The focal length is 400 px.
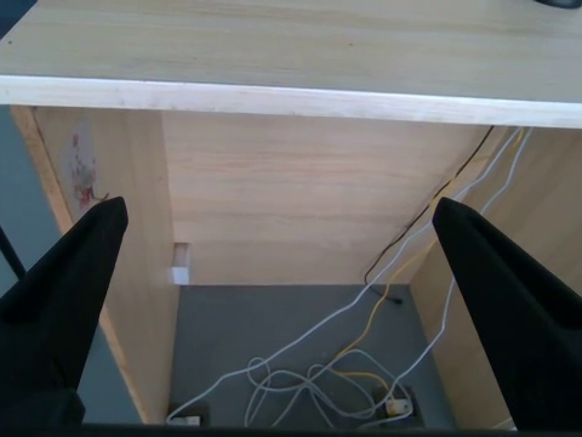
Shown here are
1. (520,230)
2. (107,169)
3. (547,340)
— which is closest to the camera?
(547,340)

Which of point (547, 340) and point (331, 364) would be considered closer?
point (547, 340)

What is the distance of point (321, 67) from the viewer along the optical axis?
26.1 cm

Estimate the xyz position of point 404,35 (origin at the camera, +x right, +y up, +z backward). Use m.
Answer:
(0.083, 0.134, -0.306)

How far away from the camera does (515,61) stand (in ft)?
0.995

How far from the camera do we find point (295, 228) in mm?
1054

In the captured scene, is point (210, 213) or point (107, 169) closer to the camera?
point (107, 169)

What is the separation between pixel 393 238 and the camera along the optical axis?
1128mm

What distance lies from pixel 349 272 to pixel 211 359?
0.477 m

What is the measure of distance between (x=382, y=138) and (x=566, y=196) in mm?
347

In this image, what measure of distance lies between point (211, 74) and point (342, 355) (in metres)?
1.010

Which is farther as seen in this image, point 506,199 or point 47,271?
point 506,199

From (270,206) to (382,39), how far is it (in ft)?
2.316

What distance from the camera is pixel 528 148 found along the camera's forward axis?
856mm

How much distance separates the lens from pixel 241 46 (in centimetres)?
26.5

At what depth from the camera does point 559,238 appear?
790 mm

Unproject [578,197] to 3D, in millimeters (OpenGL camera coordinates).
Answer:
(505, 37, -755)

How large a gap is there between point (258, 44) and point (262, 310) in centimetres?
97.4

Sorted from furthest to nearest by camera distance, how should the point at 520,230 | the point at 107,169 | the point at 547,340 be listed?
the point at 520,230 > the point at 107,169 > the point at 547,340

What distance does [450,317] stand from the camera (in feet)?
3.575

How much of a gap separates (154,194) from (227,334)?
53.0 centimetres

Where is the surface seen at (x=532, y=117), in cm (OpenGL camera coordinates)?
(16.1, 6.8, -28.5)

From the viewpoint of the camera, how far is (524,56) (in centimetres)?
31.0
